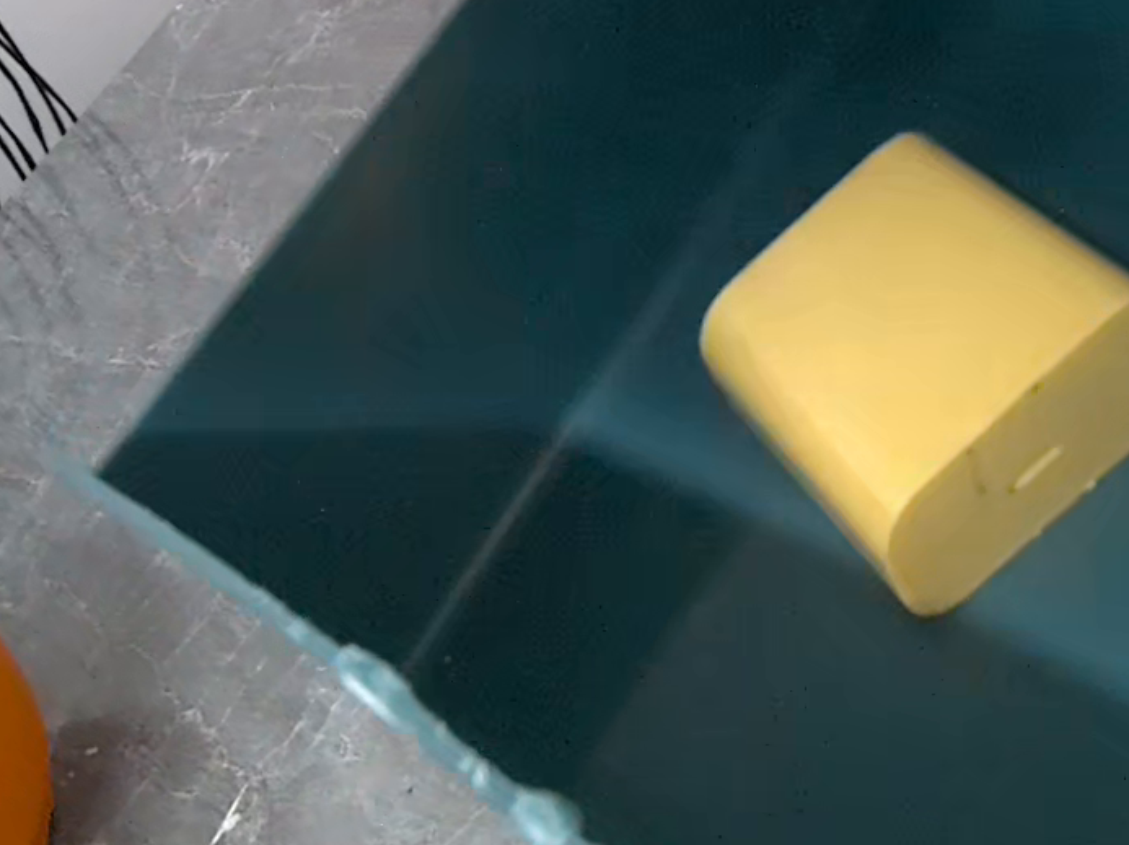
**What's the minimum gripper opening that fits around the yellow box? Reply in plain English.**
About 0.040 m, judging by the image.

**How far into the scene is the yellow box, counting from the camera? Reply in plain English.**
Close to 0.123 m.

